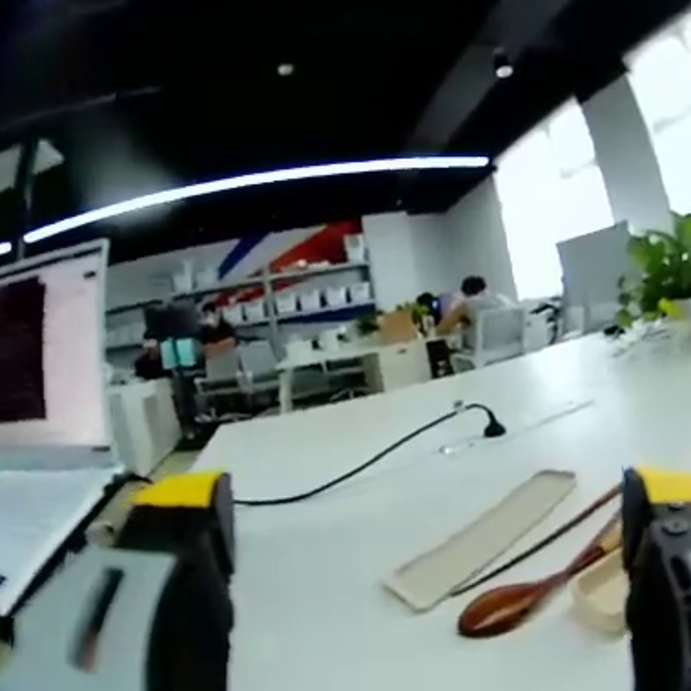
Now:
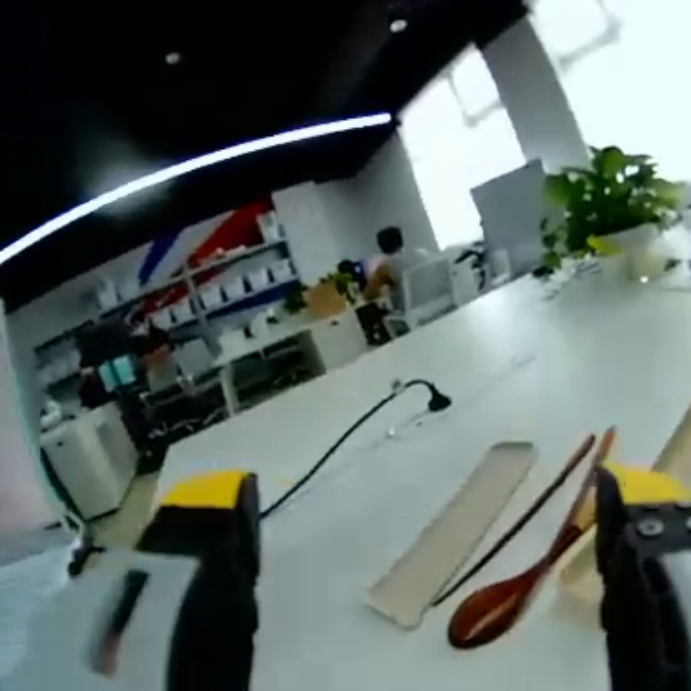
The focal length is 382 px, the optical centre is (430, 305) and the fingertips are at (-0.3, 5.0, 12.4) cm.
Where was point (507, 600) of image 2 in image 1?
[521, 601]
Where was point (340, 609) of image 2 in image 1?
[357, 586]
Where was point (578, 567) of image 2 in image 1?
[595, 580]
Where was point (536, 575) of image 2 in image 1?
[554, 583]
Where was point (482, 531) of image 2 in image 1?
[511, 540]
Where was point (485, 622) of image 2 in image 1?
[496, 617]
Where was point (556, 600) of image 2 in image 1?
[571, 606]
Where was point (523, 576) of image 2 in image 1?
[542, 582]
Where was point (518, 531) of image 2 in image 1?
[547, 544]
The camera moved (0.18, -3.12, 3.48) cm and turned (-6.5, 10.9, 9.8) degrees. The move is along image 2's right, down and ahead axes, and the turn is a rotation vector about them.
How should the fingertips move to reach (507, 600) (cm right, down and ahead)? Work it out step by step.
Same point in image 1: (521, 601)
Lens distortion: too large to triangulate
Depth by eye: about 19.5 cm
Right of the camera: about 5.2 cm
Down from the camera: about 19.7 cm
From the fingertips = (right, down, depth) - fingertips = (5.2, 19.7, 19.5) - (-0.3, 5.0, 12.4) = (5.5, 14.7, 7.1) cm
Would closing now pinch that exact spot? no
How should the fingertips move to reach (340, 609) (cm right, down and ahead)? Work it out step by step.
Same point in image 1: (357, 586)
Lens distortion: too large to triangulate
Depth by eye: about 22.9 cm
Right of the camera: about -7.3 cm
Down from the camera: about 24.5 cm
From the fingertips = (right, down, depth) - fingertips = (-7.3, 24.5, 22.9) - (-0.3, 5.0, 12.4) = (-7.0, 19.5, 10.5) cm
Would closing now pinch that exact spot? no
